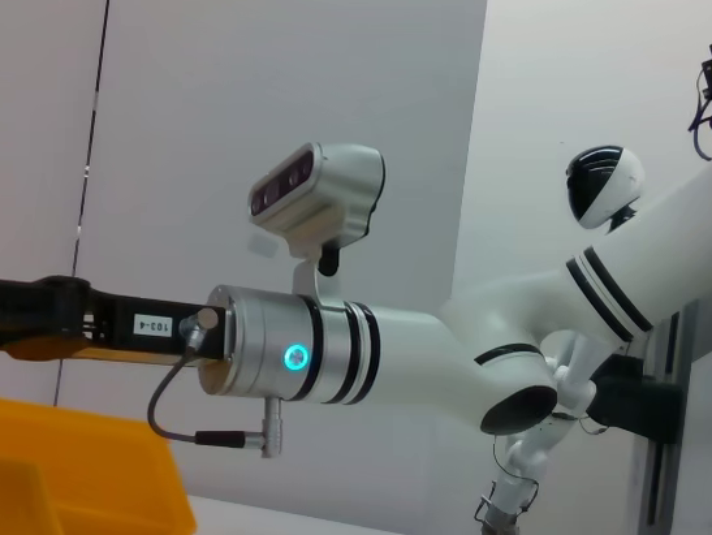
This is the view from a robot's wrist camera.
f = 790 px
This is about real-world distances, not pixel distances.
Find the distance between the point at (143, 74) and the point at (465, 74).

Approx. 0.334m

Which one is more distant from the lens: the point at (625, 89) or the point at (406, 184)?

The point at (625, 89)

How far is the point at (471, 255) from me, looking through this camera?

Approx. 2.282m

